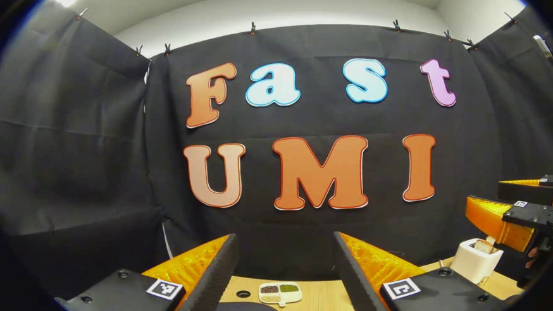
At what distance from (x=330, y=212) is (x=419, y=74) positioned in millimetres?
771

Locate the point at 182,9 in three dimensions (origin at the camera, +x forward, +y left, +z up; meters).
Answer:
(1.015, 0.725, 1.246)

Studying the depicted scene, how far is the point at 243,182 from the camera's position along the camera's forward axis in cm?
80.3

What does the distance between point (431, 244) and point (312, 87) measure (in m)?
0.884

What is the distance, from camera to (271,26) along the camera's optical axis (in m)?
0.911

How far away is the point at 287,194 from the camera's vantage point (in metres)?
0.744

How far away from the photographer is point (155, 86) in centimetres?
97.0

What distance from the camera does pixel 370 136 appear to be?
0.688 meters

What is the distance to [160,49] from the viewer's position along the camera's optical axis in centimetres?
100.5

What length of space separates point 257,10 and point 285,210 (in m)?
1.265

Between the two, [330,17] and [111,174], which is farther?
[330,17]

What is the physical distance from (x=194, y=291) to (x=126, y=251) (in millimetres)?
961

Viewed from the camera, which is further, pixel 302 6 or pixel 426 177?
pixel 302 6

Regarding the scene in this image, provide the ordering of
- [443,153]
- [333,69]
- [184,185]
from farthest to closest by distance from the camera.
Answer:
[184,185], [333,69], [443,153]

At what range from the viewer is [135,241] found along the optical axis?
0.711 meters

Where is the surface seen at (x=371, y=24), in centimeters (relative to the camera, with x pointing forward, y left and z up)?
(80.1, -51.5, 81.4)

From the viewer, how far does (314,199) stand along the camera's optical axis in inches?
28.06
